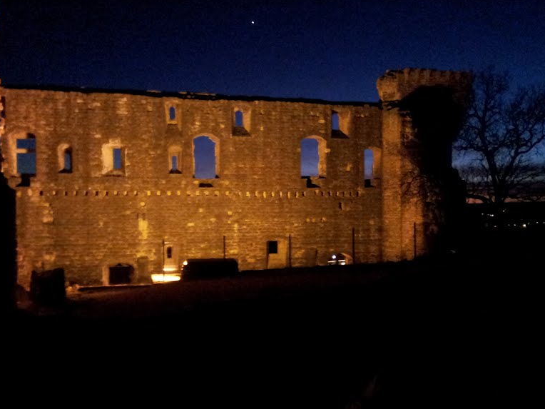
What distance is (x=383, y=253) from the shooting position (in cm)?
2015

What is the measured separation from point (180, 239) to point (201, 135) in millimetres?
4195

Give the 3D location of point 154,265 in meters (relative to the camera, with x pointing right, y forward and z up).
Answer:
(-4.57, 18.28, -2.35)

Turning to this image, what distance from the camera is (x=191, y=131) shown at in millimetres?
18619

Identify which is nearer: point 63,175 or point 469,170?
point 63,175

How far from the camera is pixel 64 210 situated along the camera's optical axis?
1760 centimetres

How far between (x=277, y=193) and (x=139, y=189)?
215 inches

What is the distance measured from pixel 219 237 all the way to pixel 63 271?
674 centimetres

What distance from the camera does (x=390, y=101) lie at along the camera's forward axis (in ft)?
64.6

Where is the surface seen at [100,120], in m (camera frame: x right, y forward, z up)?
(-6.47, 17.86, 3.13)

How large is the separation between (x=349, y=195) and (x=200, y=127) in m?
6.79

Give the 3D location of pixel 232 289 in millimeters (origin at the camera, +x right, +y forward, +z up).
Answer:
(-1078, 12800, -2313)

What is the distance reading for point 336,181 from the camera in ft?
65.5

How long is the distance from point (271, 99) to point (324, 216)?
17.4 ft

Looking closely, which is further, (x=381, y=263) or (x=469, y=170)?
(x=469, y=170)

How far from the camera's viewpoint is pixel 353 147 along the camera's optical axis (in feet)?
65.7

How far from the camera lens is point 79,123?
697 inches

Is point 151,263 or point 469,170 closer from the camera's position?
point 151,263

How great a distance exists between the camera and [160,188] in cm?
1835

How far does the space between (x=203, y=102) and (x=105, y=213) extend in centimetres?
570

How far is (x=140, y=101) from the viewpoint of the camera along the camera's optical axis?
715 inches
